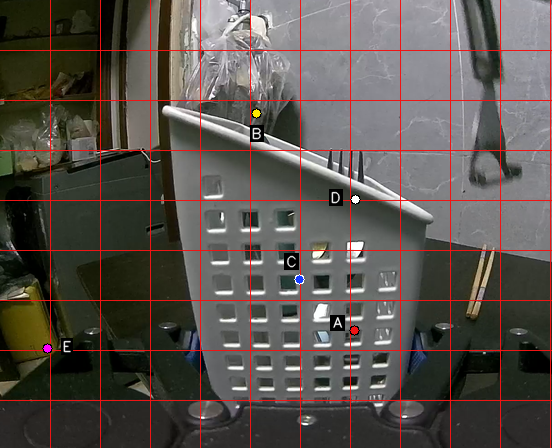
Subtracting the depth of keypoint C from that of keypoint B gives 49.8 centimetres.
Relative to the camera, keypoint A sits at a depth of 9.8 centimetres.
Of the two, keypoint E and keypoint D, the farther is keypoint E.
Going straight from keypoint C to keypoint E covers 174.5 centimetres.
